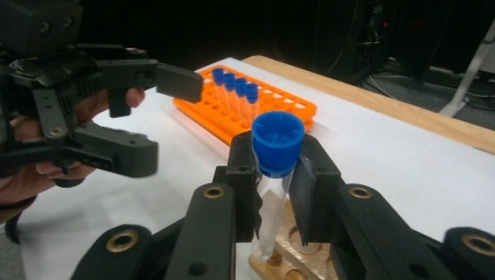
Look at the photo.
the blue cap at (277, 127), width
1.2 cm.
